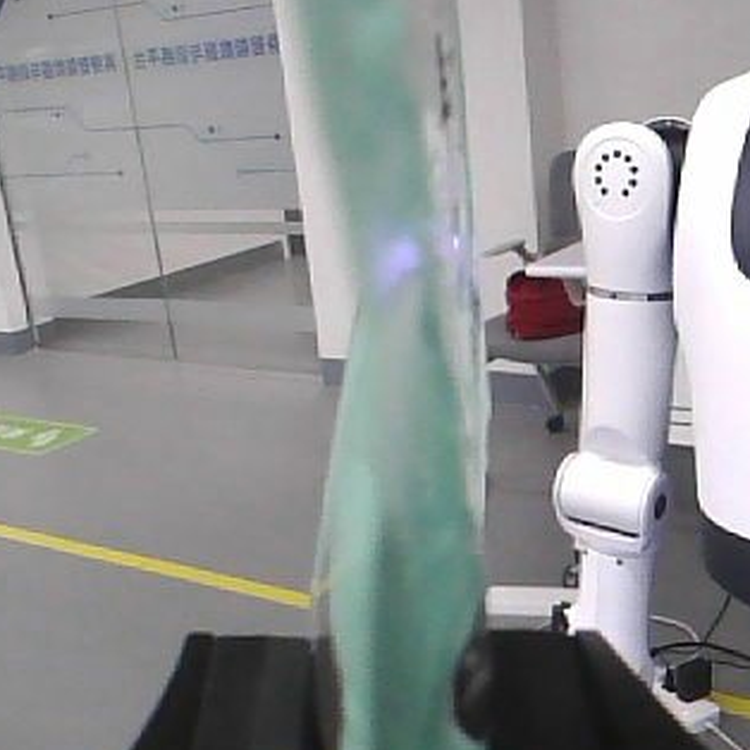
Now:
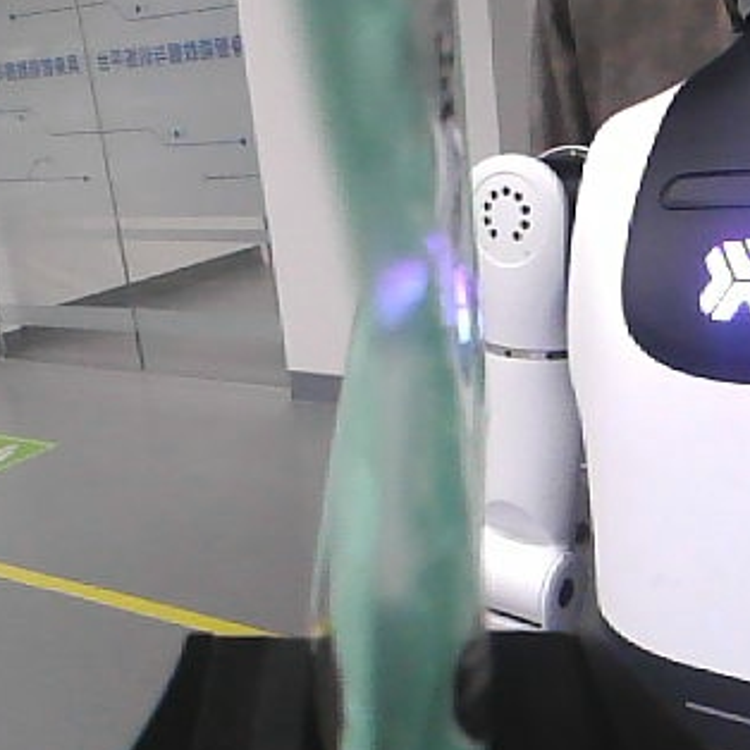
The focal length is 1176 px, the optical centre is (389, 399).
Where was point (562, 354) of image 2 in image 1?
[664, 295]
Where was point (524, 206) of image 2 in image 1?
[632, 167]
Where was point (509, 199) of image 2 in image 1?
[620, 161]
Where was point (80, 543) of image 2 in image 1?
[129, 519]
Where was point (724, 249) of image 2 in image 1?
out of view
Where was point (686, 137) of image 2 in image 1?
out of view
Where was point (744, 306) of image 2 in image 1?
out of view
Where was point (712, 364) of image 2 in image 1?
out of view
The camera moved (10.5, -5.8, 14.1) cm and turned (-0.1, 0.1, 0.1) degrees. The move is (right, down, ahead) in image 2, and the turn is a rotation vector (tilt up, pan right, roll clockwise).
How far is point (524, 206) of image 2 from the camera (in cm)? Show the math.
Same point in image 1: (632, 167)
Lens distortion: small
Corrected for the turn = (632, 167) rotated by (0.1, -0.1, -0.1) degrees = (630, 165)
Parallax in x = 630 - 524 = 106 px
Pixels from centre = 630 - 389 = 241 px
Depth = (focal length · move right - pixels from centre · move ahead) / parallax = (1176 · 10.5 - 241 · 14.1) / 106 = (12348 - 3398.1) / 106 = 8949.9 / 106 = 84.4 cm
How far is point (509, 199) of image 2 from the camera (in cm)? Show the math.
Same point in image 1: (620, 161)
Lens distortion: small
Corrected for the turn = (620, 161) rotated by (0.1, -0.1, -0.1) degrees = (618, 159)
Parallax in x = 618 - 509 = 109 px
Pixels from centre = 618 - 389 = 229 px
Depth = (focal length · move right - pixels from centre · move ahead) / parallax = (1176 · 10.5 - 229 · 14.1) / 109 = (12348 - 3228.9) / 109 = 9119.1 / 109 = 83.7 cm
